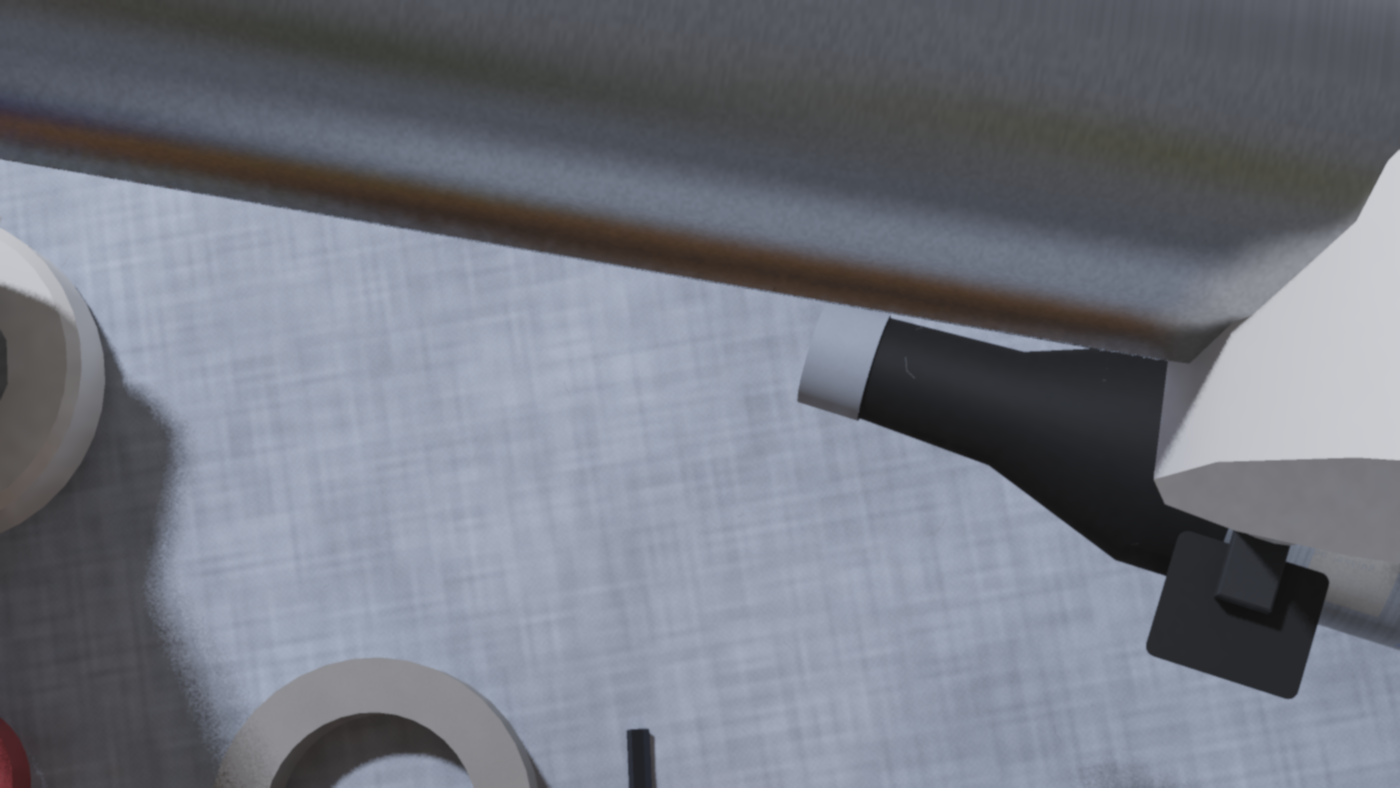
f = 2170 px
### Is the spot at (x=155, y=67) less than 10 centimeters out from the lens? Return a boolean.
false

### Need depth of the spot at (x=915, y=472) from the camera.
79.8 centimeters

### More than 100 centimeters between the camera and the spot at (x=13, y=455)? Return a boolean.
false

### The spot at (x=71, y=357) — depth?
78.5 centimeters

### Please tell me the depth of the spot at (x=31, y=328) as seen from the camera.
78.7 centimeters

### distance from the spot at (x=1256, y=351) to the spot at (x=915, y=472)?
53.7 centimeters

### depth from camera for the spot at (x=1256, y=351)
26.3 centimeters

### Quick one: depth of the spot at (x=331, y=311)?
81.9 centimeters

